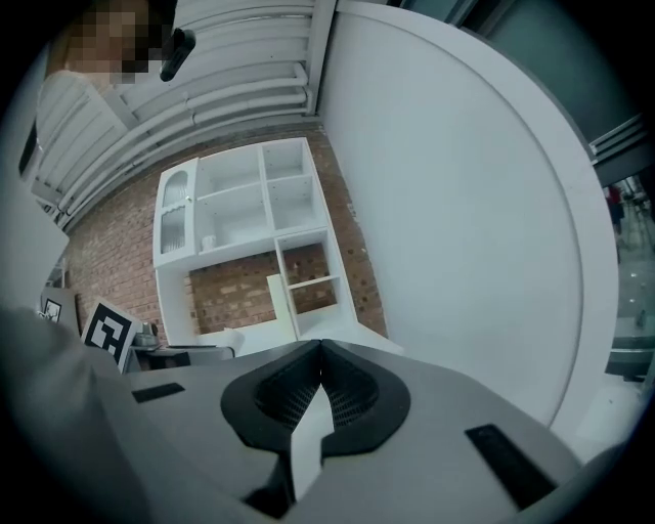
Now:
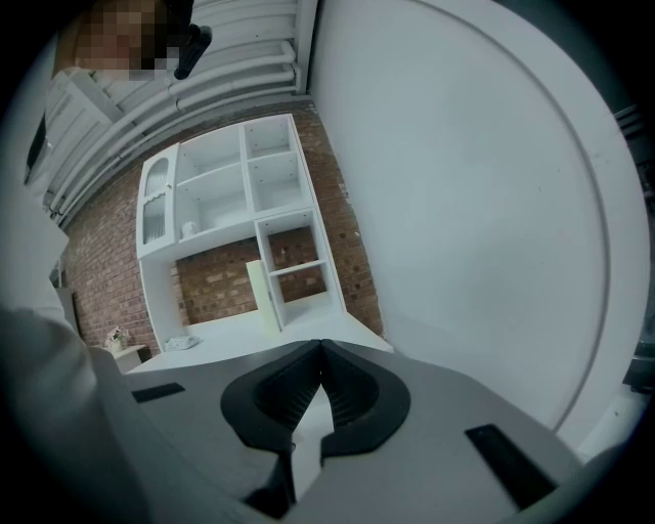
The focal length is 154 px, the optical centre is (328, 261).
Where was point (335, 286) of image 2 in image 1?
[347, 298]
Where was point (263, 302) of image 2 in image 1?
[282, 313]
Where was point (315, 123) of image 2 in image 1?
[324, 145]
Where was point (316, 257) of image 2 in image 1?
[327, 272]
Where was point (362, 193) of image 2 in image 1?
[370, 214]
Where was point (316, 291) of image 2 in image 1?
[326, 303]
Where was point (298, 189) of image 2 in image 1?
[311, 209]
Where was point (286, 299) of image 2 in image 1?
[299, 310]
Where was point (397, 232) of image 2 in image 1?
[403, 250]
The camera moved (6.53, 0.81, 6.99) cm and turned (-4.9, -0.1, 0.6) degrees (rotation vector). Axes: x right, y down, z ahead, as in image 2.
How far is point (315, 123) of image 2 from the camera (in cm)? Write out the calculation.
In image 1: (324, 145)
Lens distortion: too large to triangulate
Estimated depth ≈ 102.0 cm
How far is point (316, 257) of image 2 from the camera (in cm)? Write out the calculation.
In image 1: (327, 272)
Lens distortion: small
Corrected for the turn = (327, 272) rotated by (4.9, 0.1, -0.6) degrees = (327, 259)
Disparity in x = 327 − 316 = 11 px
Pixels from centre = 327 − 328 = -1 px
Depth = (focal length × move right − pixels from centre × move ahead) / disparity = (154 × 6.53 − (-1) × 6.99) / 11 = (1005.62 − (-6.99)) / 11 = 1012.61 / 11 = 92.1 cm
